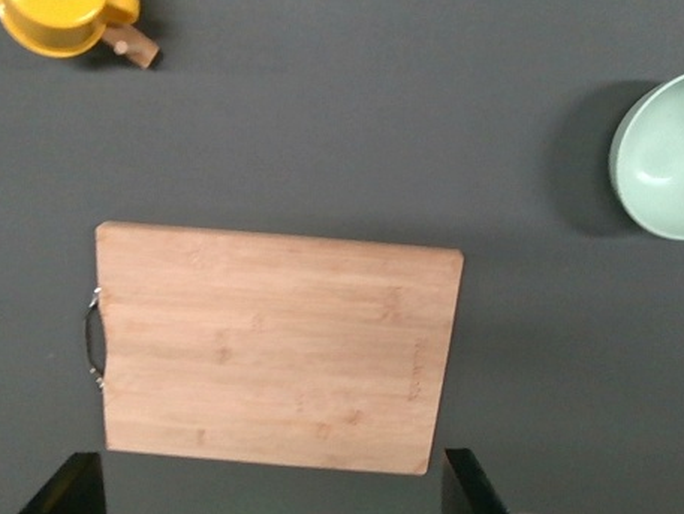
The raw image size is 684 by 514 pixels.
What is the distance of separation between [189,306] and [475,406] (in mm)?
299

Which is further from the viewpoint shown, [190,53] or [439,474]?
[439,474]

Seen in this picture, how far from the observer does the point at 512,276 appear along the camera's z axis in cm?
54.6

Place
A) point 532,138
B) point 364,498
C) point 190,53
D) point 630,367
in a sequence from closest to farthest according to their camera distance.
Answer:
point 190,53 → point 532,138 → point 630,367 → point 364,498

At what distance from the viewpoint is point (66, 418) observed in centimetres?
57.7

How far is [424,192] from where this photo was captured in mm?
520

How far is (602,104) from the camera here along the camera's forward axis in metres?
0.502

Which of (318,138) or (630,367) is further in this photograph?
(630,367)

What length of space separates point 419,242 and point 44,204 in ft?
1.124

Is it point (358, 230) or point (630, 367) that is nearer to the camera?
point (358, 230)

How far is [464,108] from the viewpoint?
49.9 centimetres

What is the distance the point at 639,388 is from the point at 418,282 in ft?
0.842

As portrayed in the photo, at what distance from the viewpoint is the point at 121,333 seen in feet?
1.766

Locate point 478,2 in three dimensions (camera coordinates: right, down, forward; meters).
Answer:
(0.109, -0.205, 0.475)

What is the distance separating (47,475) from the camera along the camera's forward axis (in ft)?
1.959

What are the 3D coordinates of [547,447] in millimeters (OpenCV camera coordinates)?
(211, 196, 603)

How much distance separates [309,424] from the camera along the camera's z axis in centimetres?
57.3

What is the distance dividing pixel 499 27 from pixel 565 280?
23.3 cm

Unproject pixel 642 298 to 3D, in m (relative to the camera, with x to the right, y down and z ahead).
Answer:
(0.282, 0.040, 0.557)

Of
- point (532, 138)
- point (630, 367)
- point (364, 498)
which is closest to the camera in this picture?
point (532, 138)

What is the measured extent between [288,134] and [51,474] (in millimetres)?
439

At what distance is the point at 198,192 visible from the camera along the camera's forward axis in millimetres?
513

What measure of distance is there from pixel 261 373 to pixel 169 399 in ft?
0.315
